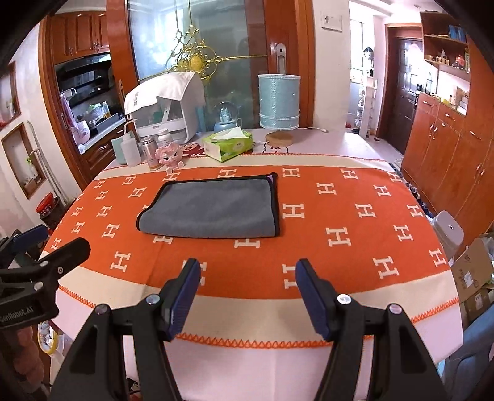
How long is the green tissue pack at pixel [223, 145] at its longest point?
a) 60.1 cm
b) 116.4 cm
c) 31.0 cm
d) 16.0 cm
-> d
